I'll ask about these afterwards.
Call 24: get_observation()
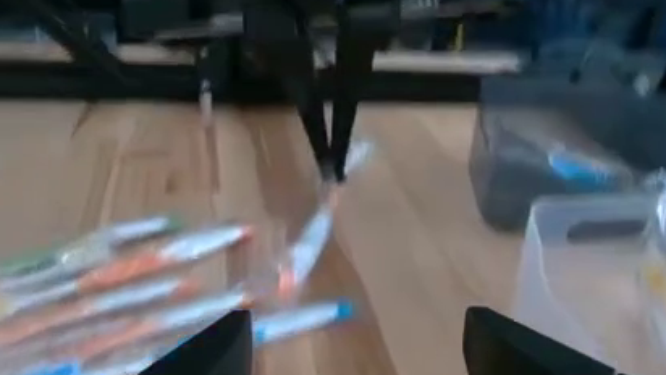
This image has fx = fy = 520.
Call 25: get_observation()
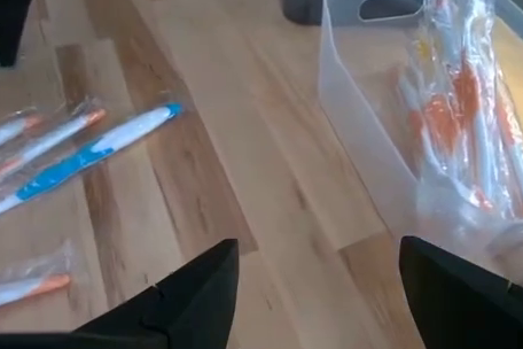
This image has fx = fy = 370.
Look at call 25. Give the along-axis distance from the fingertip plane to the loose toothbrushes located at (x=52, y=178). It's 4.9 inches.
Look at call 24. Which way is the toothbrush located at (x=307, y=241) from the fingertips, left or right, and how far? Around 0.7 inches to the left.
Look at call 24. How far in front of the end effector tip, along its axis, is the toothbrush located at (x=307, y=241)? Close to 10.0 inches.
